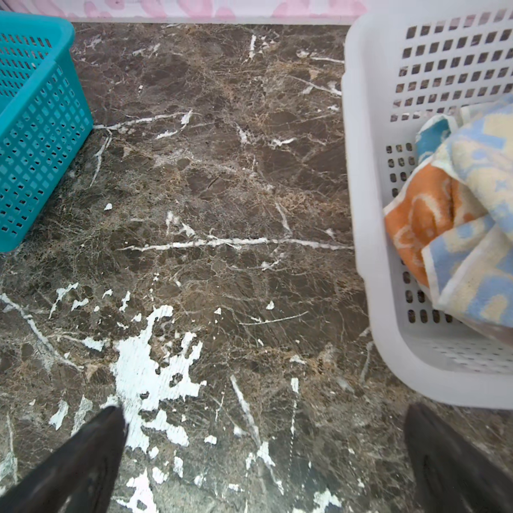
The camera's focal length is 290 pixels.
Which direction, left or right, aligns the end effector with the white basket seen at 429,61?

Right

How far forward must the end effector still travel before its fingertips draw even with the white basket seen at 429,61? (in millimeters)

226 millimetres

In the gripper's frame of reference, is the white basket seen at 429,61 up or down from the jaws' axis, and how much? (in millimeters)

117 millimetres up

